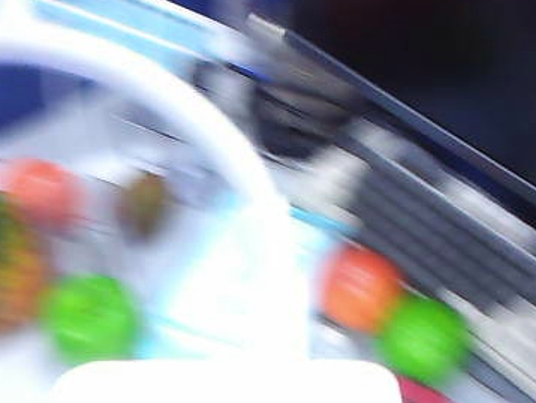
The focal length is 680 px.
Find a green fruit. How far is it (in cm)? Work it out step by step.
Location: (424, 342)
Endpoints: (389, 319), (462, 363)
Apparent size = √((462 − 389)² + (363 − 319)²) = 85 px
True size ≈ 7.0 cm
Depth = focal length × true size ÷ apparent size = 680 × 7.0 ÷ 85 = 56.0 cm
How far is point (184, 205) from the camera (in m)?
0.728
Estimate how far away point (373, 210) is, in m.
0.683
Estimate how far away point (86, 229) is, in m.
0.650
